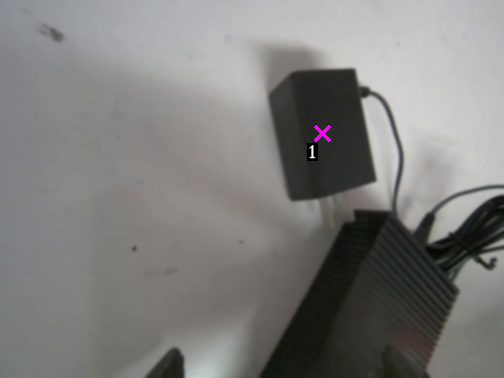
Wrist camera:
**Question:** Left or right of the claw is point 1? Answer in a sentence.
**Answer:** Point 1 lies to the gripper's right.

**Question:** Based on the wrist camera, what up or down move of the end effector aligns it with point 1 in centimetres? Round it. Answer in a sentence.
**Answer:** On the wrist cam picture, point 1 is away from where the fingers aim, vertically, by 6 centimetres up.

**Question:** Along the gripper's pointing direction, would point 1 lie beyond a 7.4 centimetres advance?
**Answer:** nope

